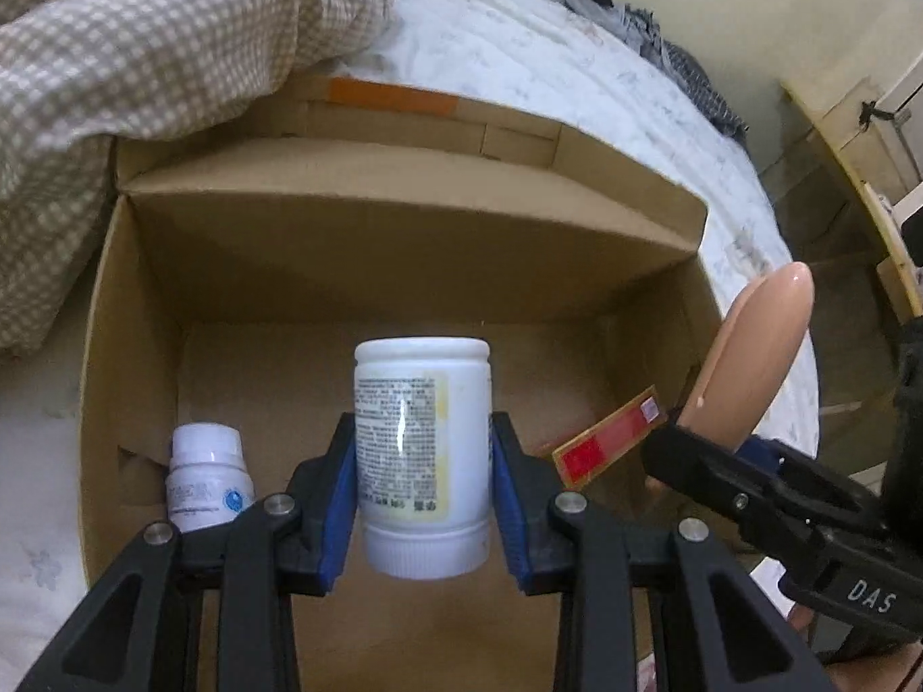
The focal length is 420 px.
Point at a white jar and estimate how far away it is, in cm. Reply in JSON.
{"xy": [420, 449], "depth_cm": 8.9}
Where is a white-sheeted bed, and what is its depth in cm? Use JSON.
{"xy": [592, 63], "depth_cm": 53.4}
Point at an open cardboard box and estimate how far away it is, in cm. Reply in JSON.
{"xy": [410, 217], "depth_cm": 15.1}
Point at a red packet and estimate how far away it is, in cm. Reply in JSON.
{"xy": [610, 439], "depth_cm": 18.2}
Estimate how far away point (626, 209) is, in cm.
24.7
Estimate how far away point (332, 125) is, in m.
0.276
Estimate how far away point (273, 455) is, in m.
0.183
